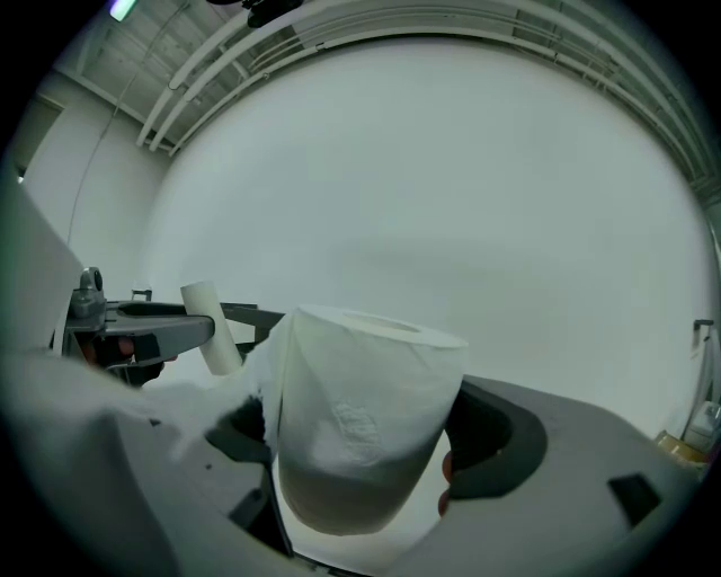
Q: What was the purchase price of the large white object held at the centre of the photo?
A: The photo does not show what the object cost, so its price cannot be determined.
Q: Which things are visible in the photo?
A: A paper roll, a white tube, grippers, a white wall, ceiling pipes and a light.
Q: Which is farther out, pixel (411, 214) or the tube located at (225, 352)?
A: It would be pixel (411, 214).
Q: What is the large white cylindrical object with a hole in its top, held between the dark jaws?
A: It is a roll of white paper, such as toilet paper.
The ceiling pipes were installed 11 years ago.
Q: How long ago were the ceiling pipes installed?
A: 11 years ago.
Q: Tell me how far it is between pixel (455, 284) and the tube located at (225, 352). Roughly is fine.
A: My estimate is 28 centimeters.
